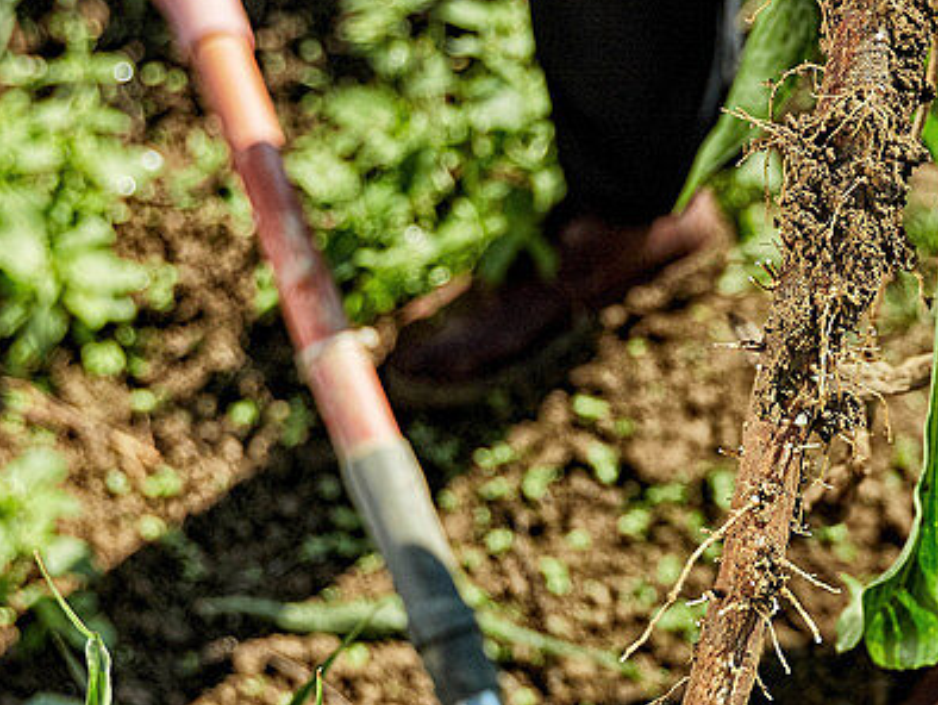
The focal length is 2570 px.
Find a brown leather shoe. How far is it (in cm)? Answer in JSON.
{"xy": [534, 306], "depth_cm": 130.2}
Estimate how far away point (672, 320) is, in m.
1.33
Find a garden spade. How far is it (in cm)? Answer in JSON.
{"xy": [260, 172], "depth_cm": 101.8}
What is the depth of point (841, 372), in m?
0.78
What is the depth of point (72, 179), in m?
1.38
